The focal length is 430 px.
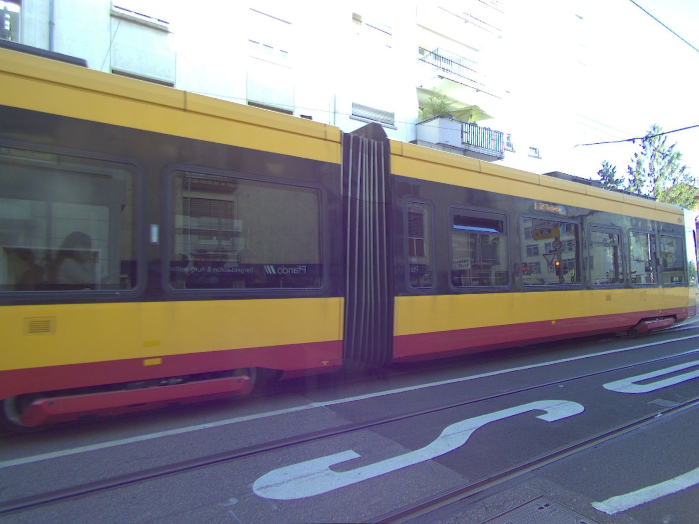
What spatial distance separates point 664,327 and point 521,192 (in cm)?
743

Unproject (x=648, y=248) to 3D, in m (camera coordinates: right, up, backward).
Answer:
(7.64, 0.34, -11.03)

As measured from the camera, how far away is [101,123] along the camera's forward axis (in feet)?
12.9

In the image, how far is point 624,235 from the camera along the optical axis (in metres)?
9.93

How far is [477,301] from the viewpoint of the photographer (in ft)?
22.2

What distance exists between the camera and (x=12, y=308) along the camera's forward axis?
3509 mm

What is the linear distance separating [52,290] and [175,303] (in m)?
1.01

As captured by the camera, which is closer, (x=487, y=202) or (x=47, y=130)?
(x=47, y=130)

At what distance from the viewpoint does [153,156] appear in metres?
4.18

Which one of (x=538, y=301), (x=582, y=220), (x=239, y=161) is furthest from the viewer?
(x=582, y=220)

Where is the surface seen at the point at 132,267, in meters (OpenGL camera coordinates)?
(-2.11, -0.05, -4.17)

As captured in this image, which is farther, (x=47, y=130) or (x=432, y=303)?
(x=432, y=303)

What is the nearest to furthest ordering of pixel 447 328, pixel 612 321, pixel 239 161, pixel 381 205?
pixel 239 161, pixel 381 205, pixel 447 328, pixel 612 321

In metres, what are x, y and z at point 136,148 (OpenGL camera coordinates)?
(-2.00, 1.03, -4.05)

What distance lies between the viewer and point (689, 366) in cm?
685

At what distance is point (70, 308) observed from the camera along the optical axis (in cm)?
374

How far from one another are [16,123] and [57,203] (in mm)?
688

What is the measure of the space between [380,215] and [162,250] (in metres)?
3.31

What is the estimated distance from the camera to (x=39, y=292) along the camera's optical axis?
3.63m

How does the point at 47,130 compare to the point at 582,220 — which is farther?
the point at 582,220

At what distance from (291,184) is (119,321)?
226 cm

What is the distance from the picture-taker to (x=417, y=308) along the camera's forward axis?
6.04 metres

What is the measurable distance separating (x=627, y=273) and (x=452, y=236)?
5857 millimetres
